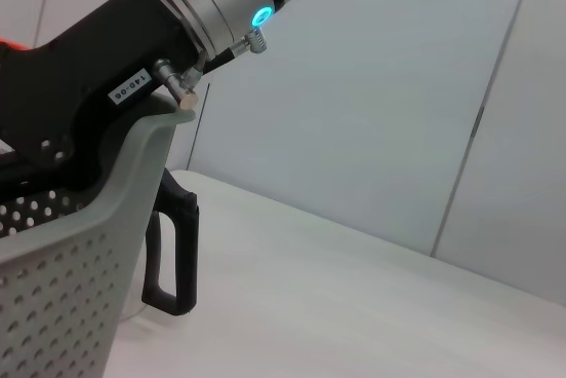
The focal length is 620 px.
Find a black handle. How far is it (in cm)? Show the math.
Location: (174, 202)
Edge pixels: (168, 313), (176, 183)
Span in pixels = sqrt((176 - 168)**2 + (313 - 183)**2) = 130 px
True span ~ 10.0 cm
Depth = focal length * true span / span in pixels = 620 * 10.0 / 130 = 47.7 cm
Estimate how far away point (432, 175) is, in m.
0.874
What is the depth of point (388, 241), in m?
0.889
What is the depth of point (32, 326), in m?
0.237
